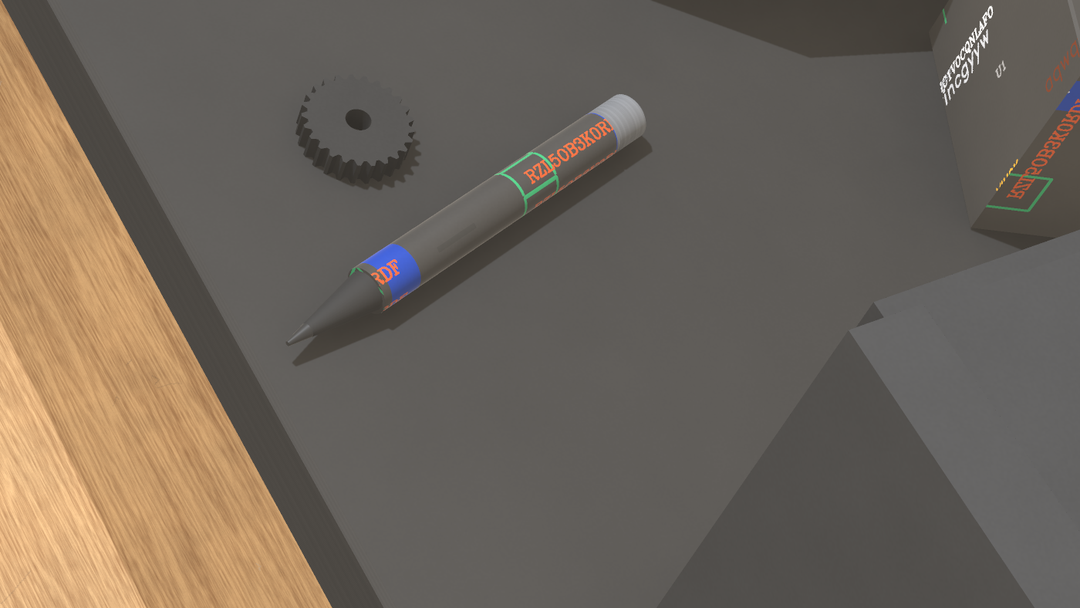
Distance, the marker at (x=478, y=215) to pixel (x=388, y=285)?
Estimated: 3.4 centimetres.
Calculate the distance from pixel (x=766, y=392) to pixel (x=928, y=589).
That's roughly 22.9 centimetres.
please estimate depth for the marker at (x=478, y=215)
Roughly 62.1 centimetres from the viewpoint.
So how far away from us is pixel (x=943, y=82) in this picture?
It's 71.0 centimetres away.
Along the viewing direction, how far away is pixel (x=388, y=285)?
60.1 centimetres, roughly.
Depth-wise, which is further back, pixel (x=966, y=263) or pixel (x=928, y=589)?
Pixel (x=966, y=263) is the farther one.
